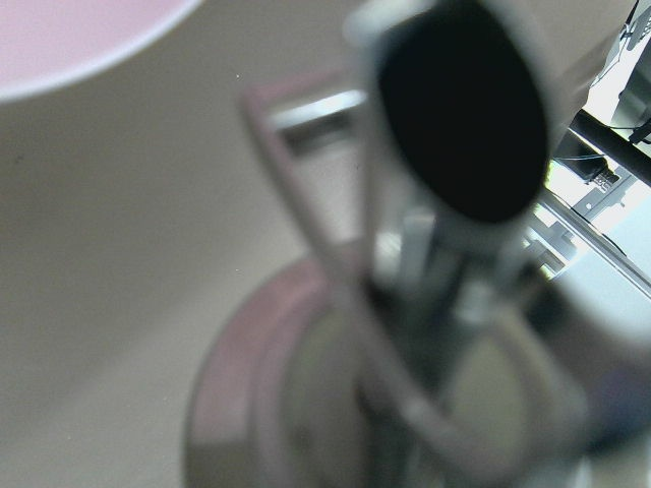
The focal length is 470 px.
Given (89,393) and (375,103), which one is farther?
(89,393)

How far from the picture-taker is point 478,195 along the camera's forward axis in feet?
0.514

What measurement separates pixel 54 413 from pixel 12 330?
14.9 centimetres

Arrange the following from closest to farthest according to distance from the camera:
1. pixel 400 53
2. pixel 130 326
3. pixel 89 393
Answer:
pixel 400 53 < pixel 130 326 < pixel 89 393

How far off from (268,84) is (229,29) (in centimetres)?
4.9

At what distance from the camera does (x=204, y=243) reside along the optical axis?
350mm

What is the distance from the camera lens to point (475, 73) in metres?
0.169

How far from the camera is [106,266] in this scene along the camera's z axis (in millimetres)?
294

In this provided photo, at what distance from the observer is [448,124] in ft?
0.502

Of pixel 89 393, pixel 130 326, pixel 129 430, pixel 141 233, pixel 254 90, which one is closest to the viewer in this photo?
pixel 254 90

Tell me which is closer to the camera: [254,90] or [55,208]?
[55,208]

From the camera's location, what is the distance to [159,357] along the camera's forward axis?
0.447 meters

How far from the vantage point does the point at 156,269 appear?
1.097 ft

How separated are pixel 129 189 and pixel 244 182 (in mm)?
85

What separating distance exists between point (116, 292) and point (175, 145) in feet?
0.411

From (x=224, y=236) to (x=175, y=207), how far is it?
69 millimetres

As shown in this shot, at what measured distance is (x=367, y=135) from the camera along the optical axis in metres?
0.154

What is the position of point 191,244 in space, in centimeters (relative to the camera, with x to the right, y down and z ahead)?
(-9.7, 0.1, 34.0)

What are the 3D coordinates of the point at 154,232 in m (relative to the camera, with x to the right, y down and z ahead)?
(-0.110, -0.007, 0.301)

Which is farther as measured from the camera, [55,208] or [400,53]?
[55,208]

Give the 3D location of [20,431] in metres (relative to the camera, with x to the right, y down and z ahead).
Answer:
(-0.246, 0.152, 0.377)

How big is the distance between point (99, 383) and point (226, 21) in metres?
0.330

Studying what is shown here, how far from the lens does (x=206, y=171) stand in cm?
29.0
